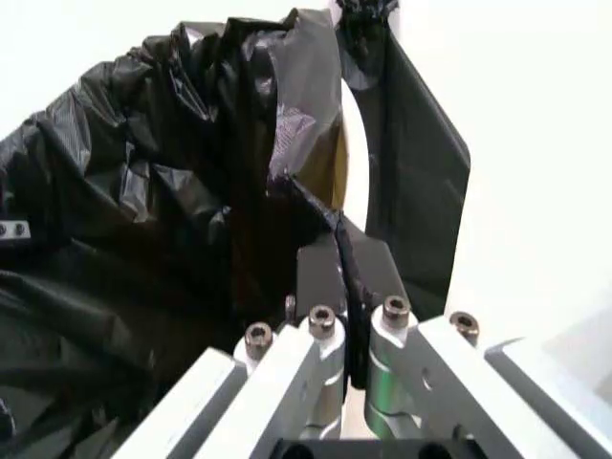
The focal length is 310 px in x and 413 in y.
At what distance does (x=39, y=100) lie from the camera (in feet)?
1.465

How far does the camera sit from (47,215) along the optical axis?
8.75 inches

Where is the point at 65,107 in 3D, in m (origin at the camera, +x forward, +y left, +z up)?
(0.216, 0.168, 0.066)

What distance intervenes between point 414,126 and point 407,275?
13.2 centimetres

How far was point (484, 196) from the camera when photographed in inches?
14.98

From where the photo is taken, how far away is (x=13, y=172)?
0.706 ft

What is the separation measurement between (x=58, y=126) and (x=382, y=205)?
12.32 inches

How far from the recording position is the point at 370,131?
0.361 m

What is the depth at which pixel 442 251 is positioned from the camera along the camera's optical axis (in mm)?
372

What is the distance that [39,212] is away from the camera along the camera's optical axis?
221mm

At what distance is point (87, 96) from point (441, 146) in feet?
1.113

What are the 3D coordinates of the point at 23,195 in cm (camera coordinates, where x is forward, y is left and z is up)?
(21.8, 19.9, 2.0)

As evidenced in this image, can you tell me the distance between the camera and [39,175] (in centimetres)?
22.1

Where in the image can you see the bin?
(357,163)
